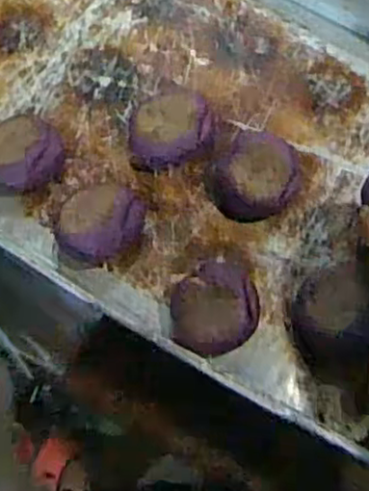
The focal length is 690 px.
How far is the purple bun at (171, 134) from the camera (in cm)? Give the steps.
Opposite edges: (127, 128), (213, 128)
Real size ≈ 8.7 cm
Apparent size = 213 − 127 = 86 px
Distance = focal length × real size / apparent size = 690 × 8.7 / 86 = 69.8 cm
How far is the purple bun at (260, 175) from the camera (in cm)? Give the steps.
Opposite edges: (207, 175), (301, 175)
Real size ≈ 9.2 cm
Apparent size = 301 − 207 = 94 px
Distance = focal length × real size / apparent size = 690 × 9.2 / 94 = 67.5 cm
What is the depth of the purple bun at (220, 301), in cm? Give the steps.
Opposite edges: (214, 257), (214, 357)
Real size ≈ 9.1 cm
Apparent size = 357 − 257 = 100 px
Distance = focal length × real size / apparent size = 690 × 9.1 / 100 = 62.8 cm
